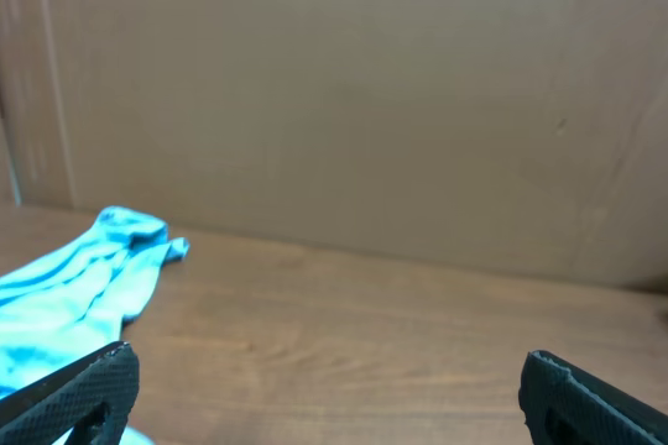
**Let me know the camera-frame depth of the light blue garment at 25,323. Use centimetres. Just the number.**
37.3

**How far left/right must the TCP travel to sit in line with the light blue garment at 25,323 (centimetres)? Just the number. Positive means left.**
28.8

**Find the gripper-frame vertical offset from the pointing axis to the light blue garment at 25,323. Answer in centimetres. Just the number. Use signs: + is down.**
17.6

